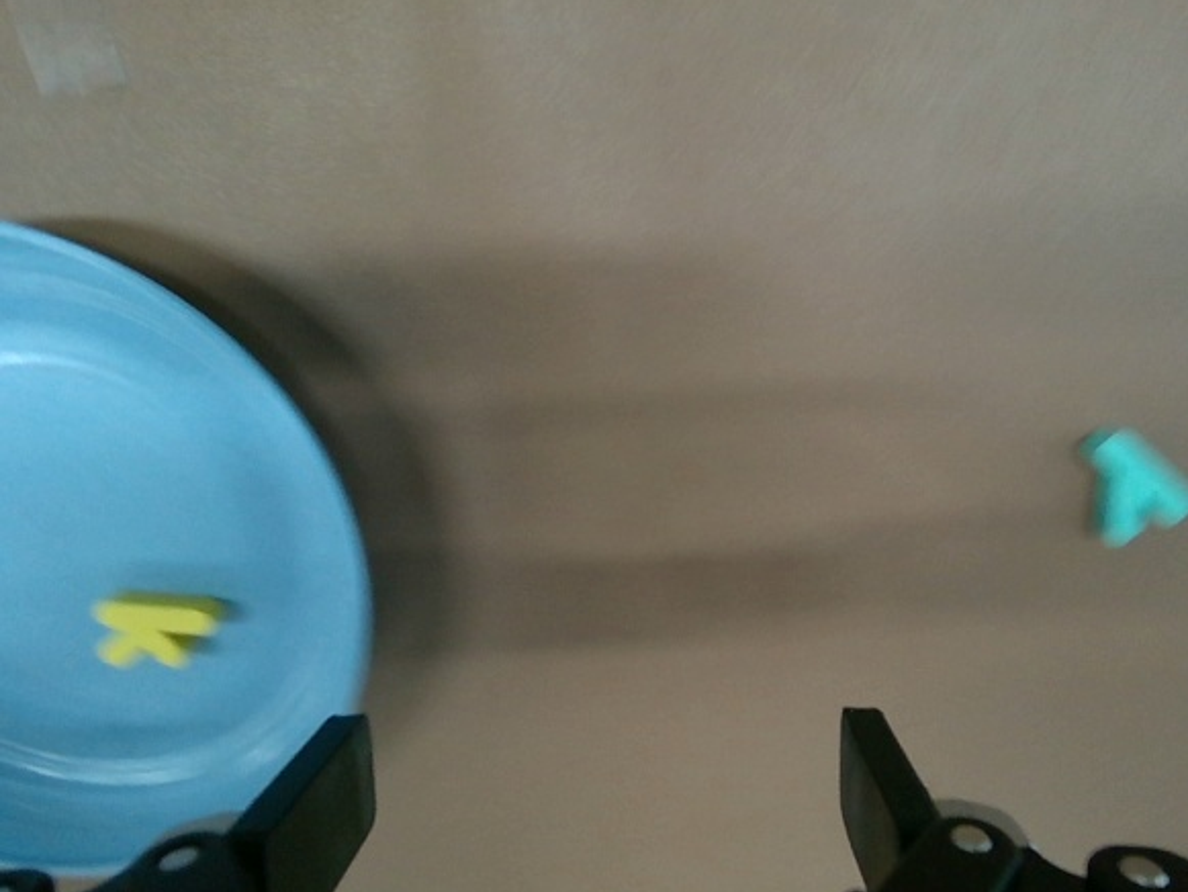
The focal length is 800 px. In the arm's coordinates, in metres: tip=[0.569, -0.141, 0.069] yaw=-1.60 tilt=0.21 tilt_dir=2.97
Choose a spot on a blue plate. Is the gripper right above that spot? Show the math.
Blue plate: pixel (160, 469)
Going straight down, the gripper lands at: (633, 558)
Error right in the picture ≈ -0.136 m
Error up in the picture ≈ 0.033 m
Picture right, in the arm's axes = (cos(yaw), sin(yaw)) = (cos(-1.60), sin(-1.60)) = (-0.029, -1.000)
Picture up, in the arm's axes = (-sin(yaw), cos(yaw)) = (1.000, -0.029)
Move = error right * picture right + error up * picture up = -0.136 * (-0.029, -1.000) + 0.033 * (1.000, -0.029) = (0.037, 0.135) m
Goal = tip + move = (0.569, -0.141) + (0.037, 0.135) = (0.606, -0.006) m
Length of the move = sqrt(0.037^2 + 0.135^2) = 0.140 m
Lined up (within 0.02 m)? 0.140 >= 0.02, so no
